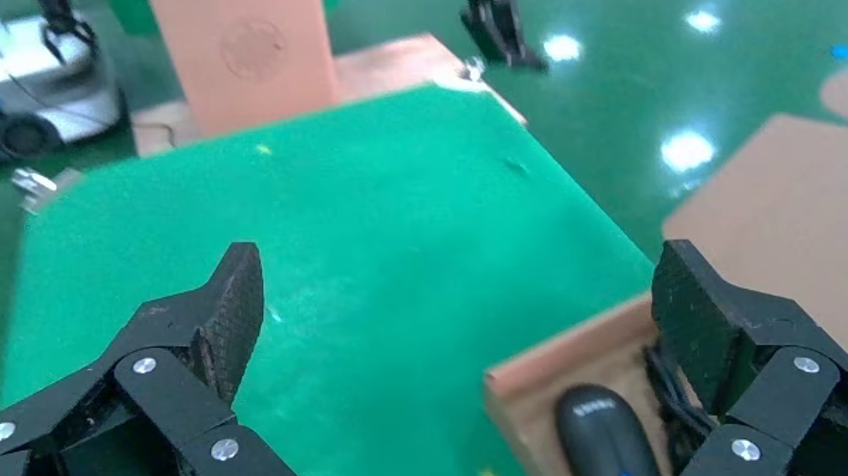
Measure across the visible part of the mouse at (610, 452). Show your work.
True size ≈ 6.1 cm
Edge pixels: (569, 468), (647, 439)
Size in pixels = √((647 − 569)² + (468 − 439)²) = 83 px
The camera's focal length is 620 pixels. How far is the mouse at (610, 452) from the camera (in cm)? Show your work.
Depth = focal length × true size / size in pixels = 620 × 6.1 / 83 = 45.6 cm
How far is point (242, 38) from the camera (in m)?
1.475
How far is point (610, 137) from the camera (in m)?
1.707
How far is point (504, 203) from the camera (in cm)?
66.8
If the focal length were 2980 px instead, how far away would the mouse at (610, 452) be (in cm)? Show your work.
Depth = focal length × true size / size in pixels = 2980 × 6.1 / 83 = 219.0 cm
